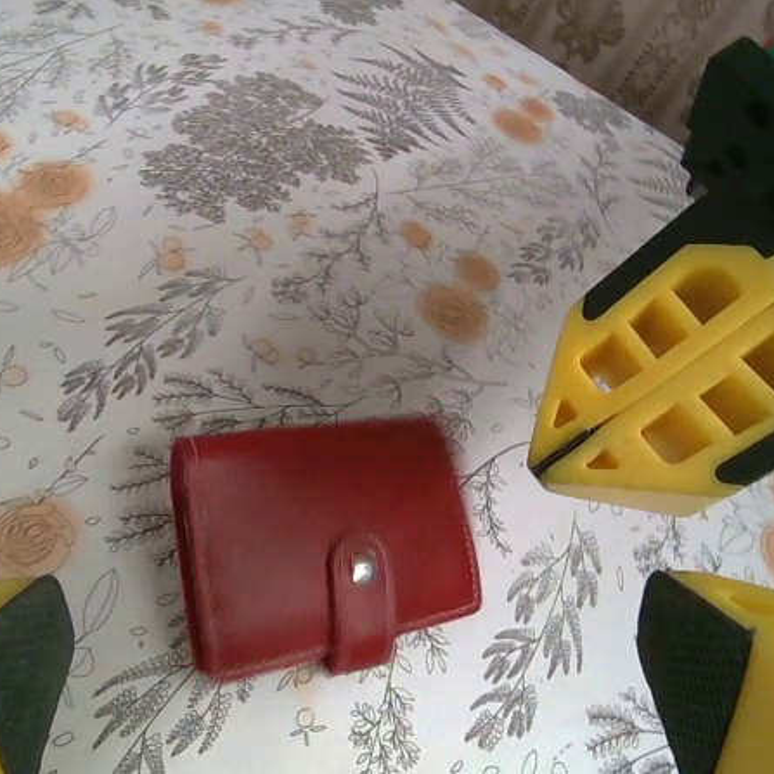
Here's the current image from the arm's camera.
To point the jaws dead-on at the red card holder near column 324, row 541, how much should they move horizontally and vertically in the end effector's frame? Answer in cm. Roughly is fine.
1 left and 7 down
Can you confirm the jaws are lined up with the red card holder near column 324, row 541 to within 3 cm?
No.
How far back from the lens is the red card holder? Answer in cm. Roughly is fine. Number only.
21
